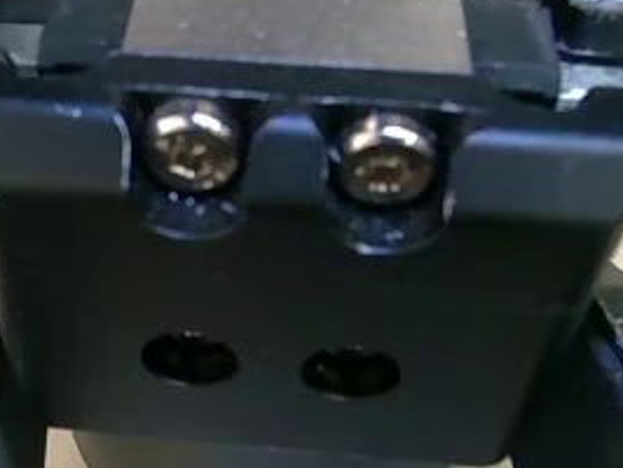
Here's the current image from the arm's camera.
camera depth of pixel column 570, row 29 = 6.3 cm
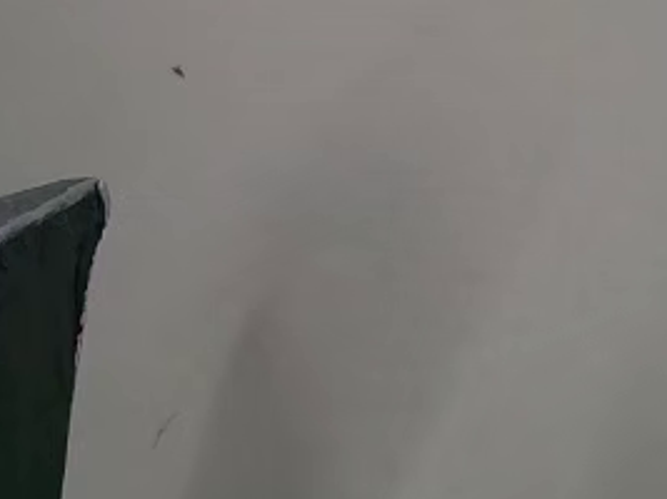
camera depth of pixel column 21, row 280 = 8.1 cm
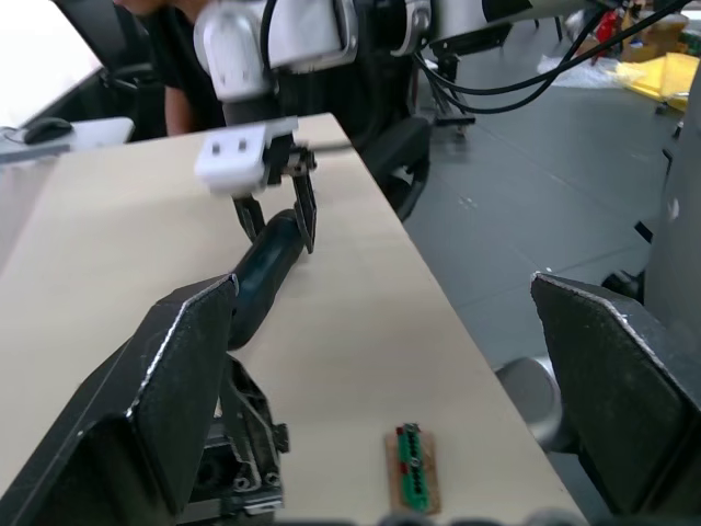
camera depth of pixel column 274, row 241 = 36.6 cm
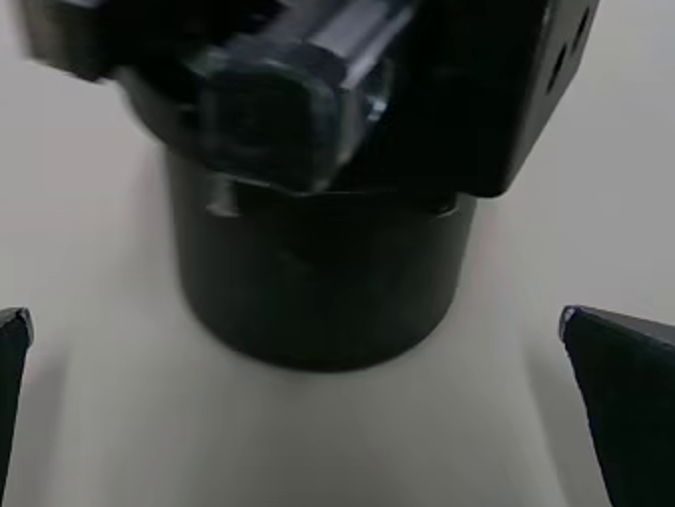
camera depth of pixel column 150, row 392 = 11.4 cm
